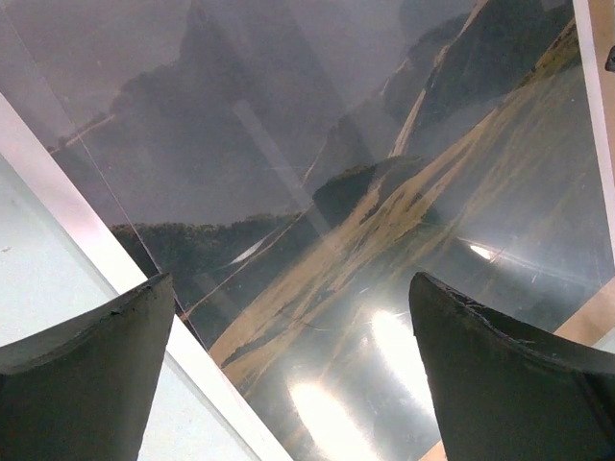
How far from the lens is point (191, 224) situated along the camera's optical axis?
17.6 cm

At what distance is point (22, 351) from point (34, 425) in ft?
0.05

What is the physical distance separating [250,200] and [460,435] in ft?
0.40

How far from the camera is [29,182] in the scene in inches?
5.82

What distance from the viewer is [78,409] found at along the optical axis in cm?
8.2

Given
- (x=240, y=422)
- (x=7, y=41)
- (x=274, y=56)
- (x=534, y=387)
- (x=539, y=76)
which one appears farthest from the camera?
(x=539, y=76)

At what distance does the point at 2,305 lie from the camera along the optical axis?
154mm

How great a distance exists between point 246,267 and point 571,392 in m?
0.14

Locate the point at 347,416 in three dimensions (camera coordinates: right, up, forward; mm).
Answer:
(23, -109, 242)

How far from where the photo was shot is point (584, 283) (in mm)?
316

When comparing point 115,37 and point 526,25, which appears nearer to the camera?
point 115,37

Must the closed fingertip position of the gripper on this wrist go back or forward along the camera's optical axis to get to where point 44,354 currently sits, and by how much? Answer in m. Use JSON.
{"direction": "back", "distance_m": 0.072}

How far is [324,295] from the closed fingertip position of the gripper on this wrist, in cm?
6.8

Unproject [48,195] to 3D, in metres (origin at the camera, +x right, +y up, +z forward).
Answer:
(-0.097, 0.013, 0.151)

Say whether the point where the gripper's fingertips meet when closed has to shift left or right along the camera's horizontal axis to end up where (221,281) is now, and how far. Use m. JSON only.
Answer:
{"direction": "left", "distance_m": 0.033}

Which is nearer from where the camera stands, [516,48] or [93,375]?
[93,375]

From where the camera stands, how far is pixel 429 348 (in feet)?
0.42

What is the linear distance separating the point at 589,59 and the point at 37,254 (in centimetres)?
31.7

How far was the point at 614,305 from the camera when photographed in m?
0.34

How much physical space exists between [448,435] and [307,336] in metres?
0.11

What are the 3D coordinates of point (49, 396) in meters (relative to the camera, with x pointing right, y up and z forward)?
(-0.047, -0.030, 0.073)

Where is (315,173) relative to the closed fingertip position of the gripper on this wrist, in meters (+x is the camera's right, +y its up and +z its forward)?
(0.010, 0.046, 0.046)

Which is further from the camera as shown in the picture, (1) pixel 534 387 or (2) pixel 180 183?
(2) pixel 180 183

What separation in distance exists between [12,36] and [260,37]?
89 mm

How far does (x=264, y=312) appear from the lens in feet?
0.66

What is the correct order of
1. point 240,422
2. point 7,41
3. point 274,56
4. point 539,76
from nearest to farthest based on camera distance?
point 7,41
point 274,56
point 240,422
point 539,76

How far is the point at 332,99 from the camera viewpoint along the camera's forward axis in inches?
7.48
